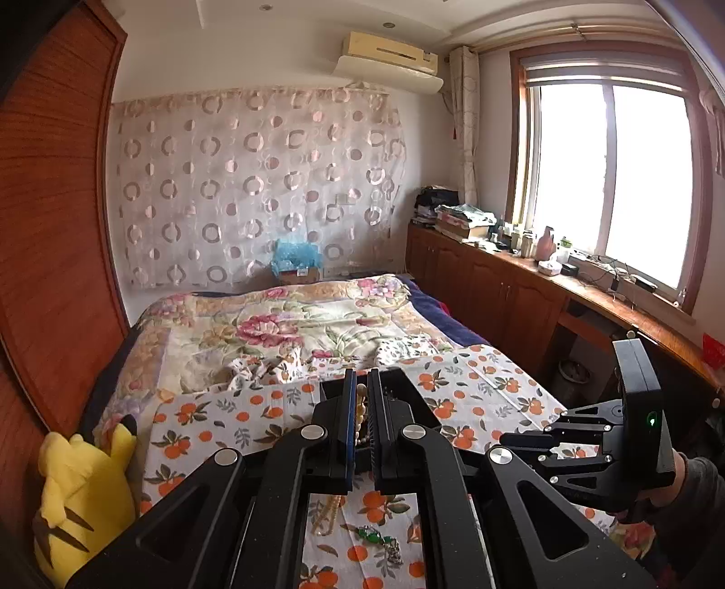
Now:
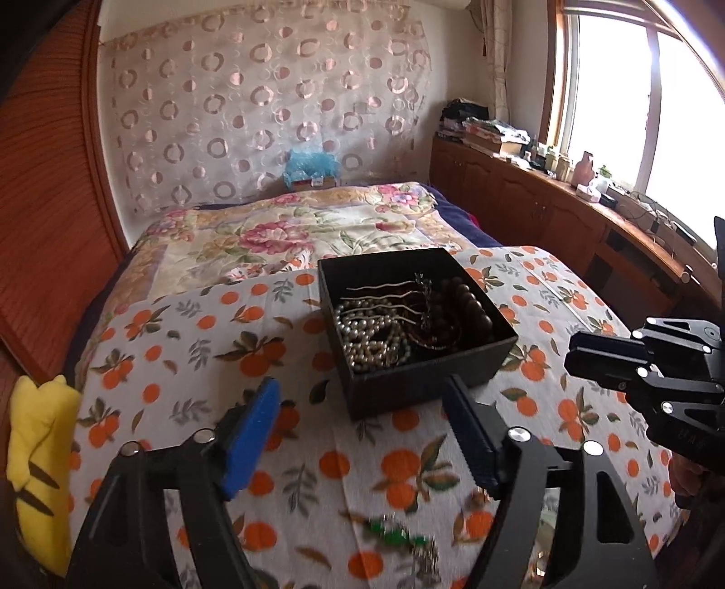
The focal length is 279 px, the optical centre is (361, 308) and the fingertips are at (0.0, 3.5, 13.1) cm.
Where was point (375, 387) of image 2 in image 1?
[357, 457]
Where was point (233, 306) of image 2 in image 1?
[260, 406]
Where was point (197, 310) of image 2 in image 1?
[233, 407]
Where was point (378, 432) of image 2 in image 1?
[360, 482]
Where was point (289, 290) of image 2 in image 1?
[298, 396]
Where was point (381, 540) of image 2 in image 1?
[365, 539]
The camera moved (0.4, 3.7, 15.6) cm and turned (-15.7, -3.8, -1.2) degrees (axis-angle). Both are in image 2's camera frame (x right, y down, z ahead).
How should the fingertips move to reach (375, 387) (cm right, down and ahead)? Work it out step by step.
In image 1: (357, 457)
Lens distortion: too large to triangulate
Estimated depth: about 16.3 cm
Right of the camera = (x - centre x) * depth / focal length = (375 - 361) * 16.3 / 279 = 0.8 cm
Down from the camera = (y - centre y) * depth / focal length = (387 - 308) * 16.3 / 279 = 4.6 cm
Offset = (right, down, depth) - fingertips = (0.8, 4.6, 16.3) - (0.0, 3.5, 13.1) = (0.8, 1.1, 3.2) cm
Would closing now pinch that exact spot? no
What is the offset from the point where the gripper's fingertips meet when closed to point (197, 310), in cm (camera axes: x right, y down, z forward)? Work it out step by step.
In image 1: (233, 407)
Lens distortion: noticeable, but triangulation still works here
Corrected for the turn = (233, 407) rotated by (15.7, 3.8, 1.2) degrees = (260, 323)
Parallax in x = 260 - 197 = 63 px
Pixels from centre = 260 - 361 = -101 px
Depth = (focal length * move right - pixels from centre * move ahead) / parallax = (279 * 0.4 - (-101) * 15.6) / 63 = (111.6 - (-1575.6)) / 63 = 1687.2 / 63 = 26.8 cm
Right of the camera: about -18.0 cm
Down from the camera: about 0.2 cm
Offset = (right, down, depth) - fingertips = (-18.0, 0.2, 26.8) - (0.0, 3.5, 13.1) = (-18.0, -3.3, 13.7) cm
Would closing now pinch that exact spot? no
